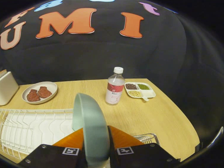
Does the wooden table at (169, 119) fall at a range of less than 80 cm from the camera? Yes
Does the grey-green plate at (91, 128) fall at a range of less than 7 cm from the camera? No
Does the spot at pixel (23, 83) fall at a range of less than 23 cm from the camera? No
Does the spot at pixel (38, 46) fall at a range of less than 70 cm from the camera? Yes
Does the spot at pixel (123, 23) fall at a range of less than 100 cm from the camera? Yes
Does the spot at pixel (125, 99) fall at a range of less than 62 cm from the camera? Yes
